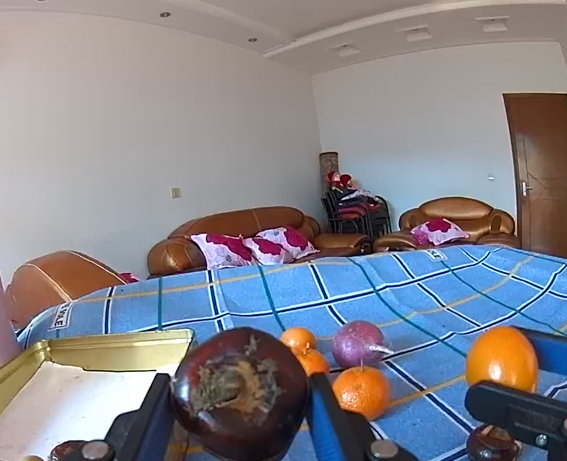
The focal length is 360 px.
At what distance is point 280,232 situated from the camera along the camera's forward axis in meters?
3.262

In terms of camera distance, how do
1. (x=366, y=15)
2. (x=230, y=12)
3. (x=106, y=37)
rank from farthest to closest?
1. (x=366, y=15)
2. (x=230, y=12)
3. (x=106, y=37)

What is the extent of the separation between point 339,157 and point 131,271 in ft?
10.539

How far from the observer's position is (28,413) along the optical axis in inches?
9.11

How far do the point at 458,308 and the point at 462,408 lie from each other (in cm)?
23.6

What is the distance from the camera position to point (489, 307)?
17.03 inches

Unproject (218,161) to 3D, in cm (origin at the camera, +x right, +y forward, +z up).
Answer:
(-62.2, 343.6, 69.7)

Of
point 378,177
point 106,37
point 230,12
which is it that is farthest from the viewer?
point 378,177

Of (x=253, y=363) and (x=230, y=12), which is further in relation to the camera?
(x=230, y=12)

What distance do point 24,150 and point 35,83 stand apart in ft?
1.794

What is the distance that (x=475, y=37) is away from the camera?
3374mm

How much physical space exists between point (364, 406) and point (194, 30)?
3786mm

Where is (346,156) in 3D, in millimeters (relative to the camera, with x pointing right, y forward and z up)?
(868, 4715, 1017)

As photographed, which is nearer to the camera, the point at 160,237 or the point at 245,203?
the point at 160,237

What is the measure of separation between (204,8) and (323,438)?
355.1 cm

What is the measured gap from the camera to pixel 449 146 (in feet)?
12.828

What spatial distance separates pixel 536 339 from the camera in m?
0.129

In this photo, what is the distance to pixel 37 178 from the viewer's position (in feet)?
6.716

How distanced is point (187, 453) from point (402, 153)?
4.498m

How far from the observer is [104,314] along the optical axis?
0.438 meters

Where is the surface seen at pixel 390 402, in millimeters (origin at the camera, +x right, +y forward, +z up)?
(92, 257, -136)

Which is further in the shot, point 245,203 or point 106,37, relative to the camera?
point 245,203

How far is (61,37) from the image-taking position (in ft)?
6.973
